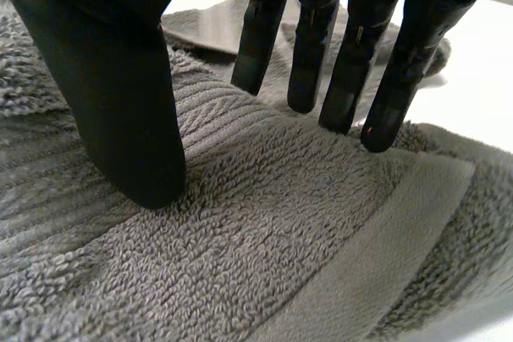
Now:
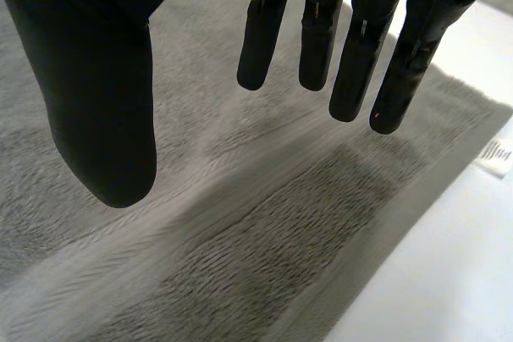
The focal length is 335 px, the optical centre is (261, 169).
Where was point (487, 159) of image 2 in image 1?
out of view
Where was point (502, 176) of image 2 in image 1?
out of view
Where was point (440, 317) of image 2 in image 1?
out of view
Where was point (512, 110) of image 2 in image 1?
out of view
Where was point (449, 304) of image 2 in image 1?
out of view
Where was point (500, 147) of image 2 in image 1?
out of view
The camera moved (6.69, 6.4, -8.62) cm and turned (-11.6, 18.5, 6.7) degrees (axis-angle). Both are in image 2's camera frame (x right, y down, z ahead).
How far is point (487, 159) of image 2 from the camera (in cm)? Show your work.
Same point in image 1: out of view, so can't triangulate
Depth by eye ≈ 26.4 cm
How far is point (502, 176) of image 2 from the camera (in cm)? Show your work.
Same point in image 1: out of view, so can't triangulate
Depth by eye ≈ 25.5 cm
